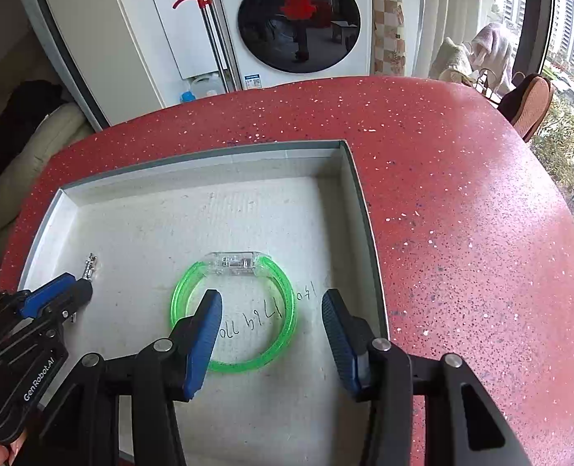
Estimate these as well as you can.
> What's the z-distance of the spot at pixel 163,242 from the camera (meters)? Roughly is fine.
0.18 m
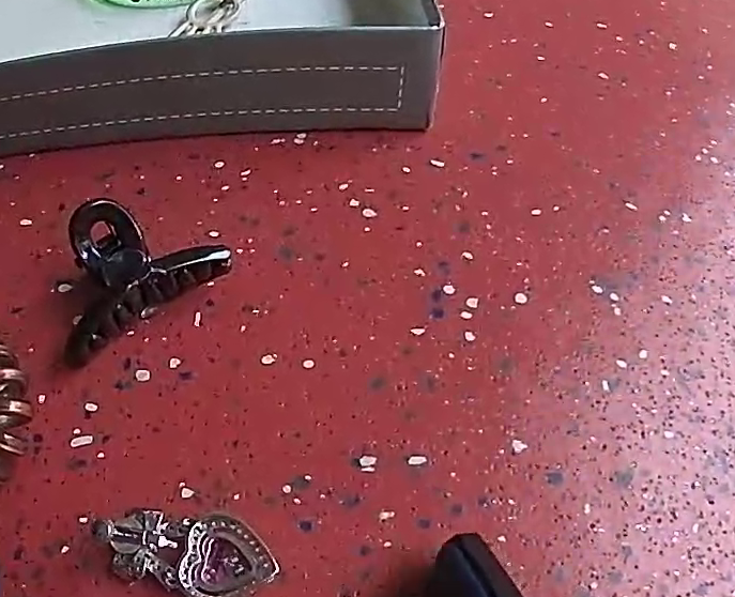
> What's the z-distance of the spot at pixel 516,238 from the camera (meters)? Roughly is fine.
0.18 m
